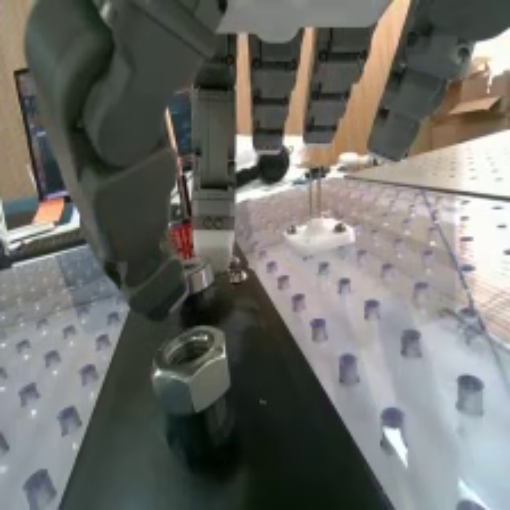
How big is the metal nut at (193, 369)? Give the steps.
True span ≈ 1.8 cm
Opposite edges: (153, 369), (228, 369)
Span in pixels = 228 − 153 = 75 px
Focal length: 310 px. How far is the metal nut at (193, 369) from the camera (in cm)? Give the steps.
Distance = focal length × true span ÷ span in pixels = 310 × 1.8 ÷ 75 = 7.4 cm
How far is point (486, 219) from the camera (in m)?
0.190
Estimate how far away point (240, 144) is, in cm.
110.8
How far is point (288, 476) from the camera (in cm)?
6.7
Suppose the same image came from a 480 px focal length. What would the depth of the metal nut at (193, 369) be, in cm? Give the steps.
Distance = focal length × true span ÷ span in pixels = 480 × 1.8 ÷ 75 = 11.5 cm
